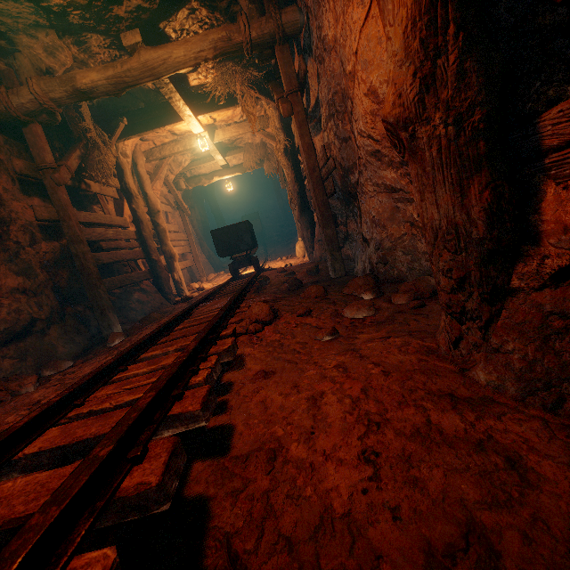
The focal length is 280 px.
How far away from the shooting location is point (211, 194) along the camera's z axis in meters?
16.8

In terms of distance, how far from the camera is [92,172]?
239 inches

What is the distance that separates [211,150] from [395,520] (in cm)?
967

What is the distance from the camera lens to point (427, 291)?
8.59 ft

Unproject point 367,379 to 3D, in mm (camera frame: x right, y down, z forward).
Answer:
(415, 478, 1436)

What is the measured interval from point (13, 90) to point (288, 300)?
196 inches

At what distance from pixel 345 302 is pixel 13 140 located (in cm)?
609

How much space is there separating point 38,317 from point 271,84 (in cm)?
545

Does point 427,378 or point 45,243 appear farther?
point 45,243

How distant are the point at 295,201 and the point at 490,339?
669cm

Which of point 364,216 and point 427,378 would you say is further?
point 364,216

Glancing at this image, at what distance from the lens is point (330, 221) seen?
4.76 m

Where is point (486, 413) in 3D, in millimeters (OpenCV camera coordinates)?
(749, 478, 1059)

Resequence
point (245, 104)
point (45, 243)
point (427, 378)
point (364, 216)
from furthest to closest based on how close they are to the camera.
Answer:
point (245, 104)
point (45, 243)
point (364, 216)
point (427, 378)

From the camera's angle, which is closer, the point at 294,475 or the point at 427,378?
the point at 294,475

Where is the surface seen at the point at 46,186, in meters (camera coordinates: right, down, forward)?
(-3.90, -1.61, 4.66)

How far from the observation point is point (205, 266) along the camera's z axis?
12.9 metres

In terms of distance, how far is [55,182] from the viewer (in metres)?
4.62

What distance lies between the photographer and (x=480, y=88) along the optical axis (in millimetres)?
1030

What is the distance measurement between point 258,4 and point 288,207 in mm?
15160

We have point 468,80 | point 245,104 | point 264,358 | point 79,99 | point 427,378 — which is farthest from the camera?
point 245,104

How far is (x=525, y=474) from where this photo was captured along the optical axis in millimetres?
817

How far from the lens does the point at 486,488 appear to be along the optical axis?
80 centimetres
